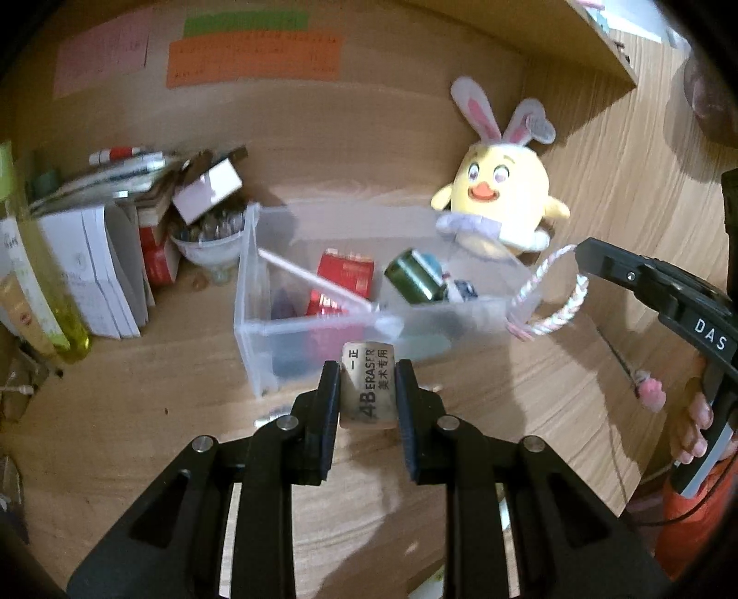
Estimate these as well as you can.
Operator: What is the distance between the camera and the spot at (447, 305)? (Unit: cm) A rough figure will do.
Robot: 19 cm
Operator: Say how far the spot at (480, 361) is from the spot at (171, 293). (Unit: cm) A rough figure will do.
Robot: 32 cm
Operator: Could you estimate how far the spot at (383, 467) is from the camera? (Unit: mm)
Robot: 166 mm
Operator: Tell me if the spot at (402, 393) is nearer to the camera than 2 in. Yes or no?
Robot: no
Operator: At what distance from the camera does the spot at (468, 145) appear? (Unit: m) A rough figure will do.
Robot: 0.40 m
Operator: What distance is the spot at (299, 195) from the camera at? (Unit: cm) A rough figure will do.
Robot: 36 cm
